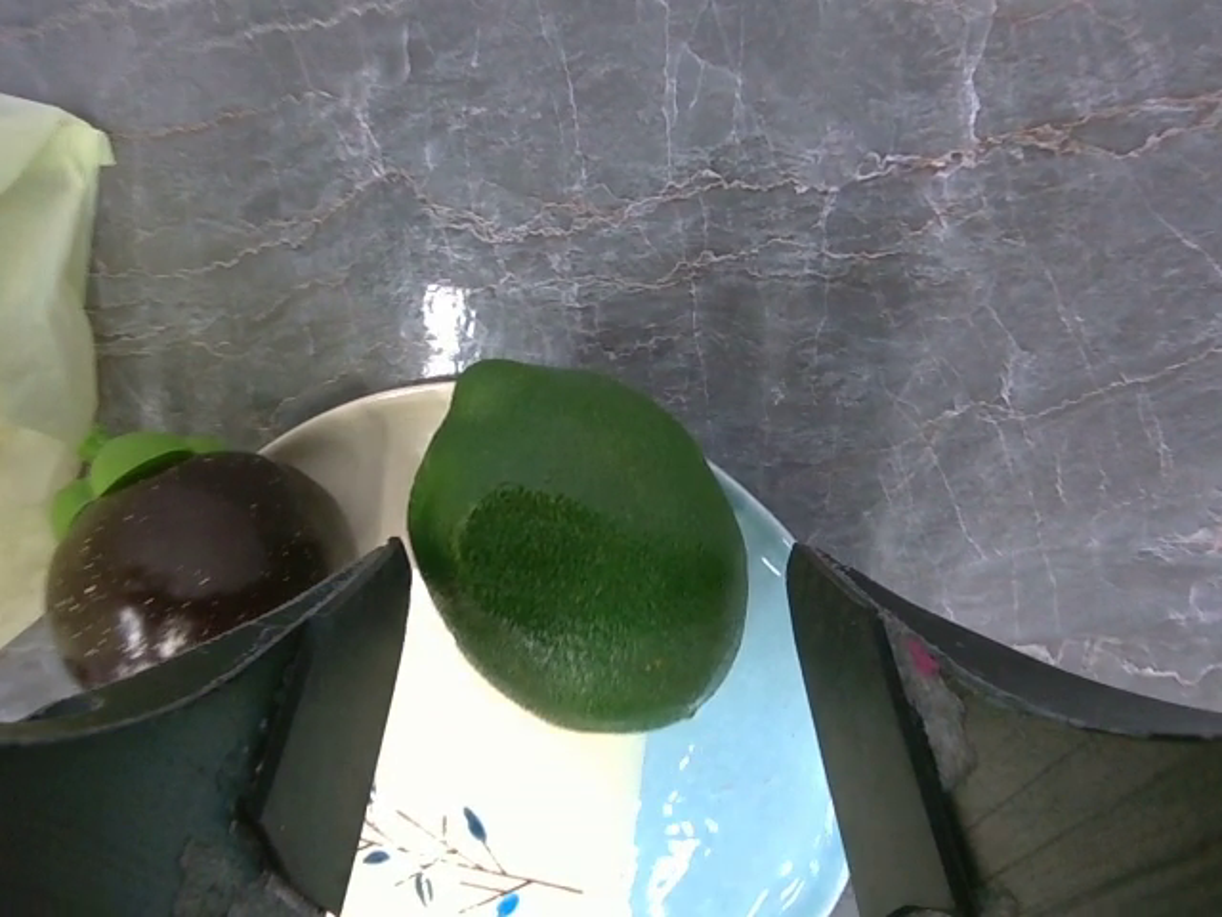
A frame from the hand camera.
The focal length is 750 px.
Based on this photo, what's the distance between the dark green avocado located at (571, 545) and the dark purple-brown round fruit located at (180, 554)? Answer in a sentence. The dark green avocado located at (571, 545) and the dark purple-brown round fruit located at (180, 554) sit about 0.085 metres from each other.
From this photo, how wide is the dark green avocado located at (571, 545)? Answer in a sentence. The physical width of the dark green avocado located at (571, 545) comes out to 0.068 metres.
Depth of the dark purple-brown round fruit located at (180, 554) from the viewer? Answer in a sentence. The dark purple-brown round fruit located at (180, 554) sits 0.154 metres from the camera.
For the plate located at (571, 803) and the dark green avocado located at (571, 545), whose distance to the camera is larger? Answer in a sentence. From the camera's viewpoint, the farther of the plate located at (571, 803) and the dark green avocado located at (571, 545) is the plate.
